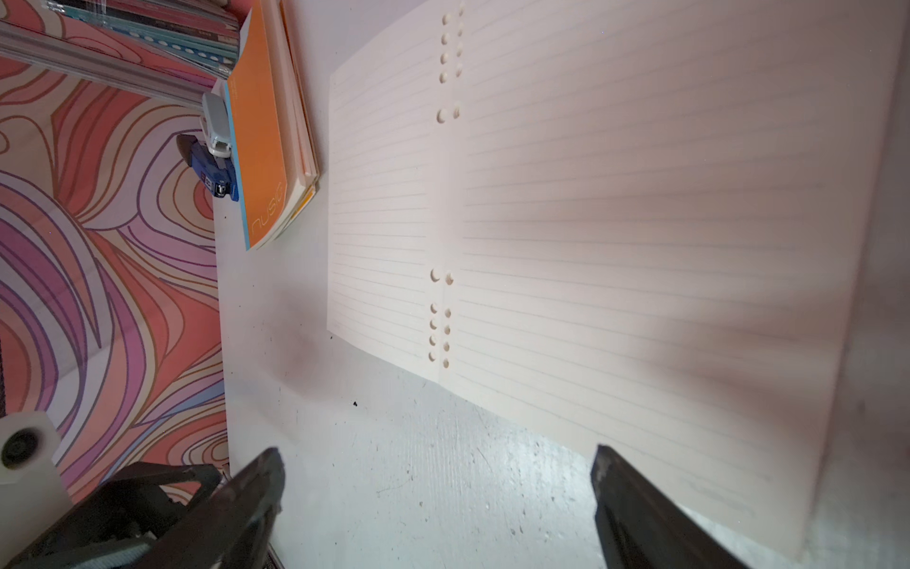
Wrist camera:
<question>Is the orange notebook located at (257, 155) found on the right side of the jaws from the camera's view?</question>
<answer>no</answer>
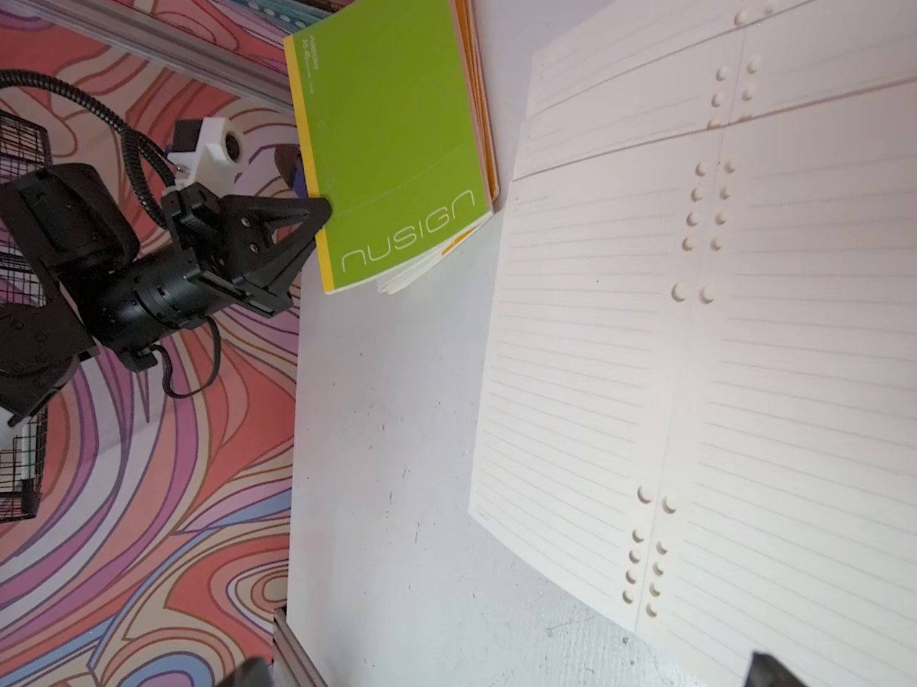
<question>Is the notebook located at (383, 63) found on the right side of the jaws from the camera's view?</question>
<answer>no</answer>
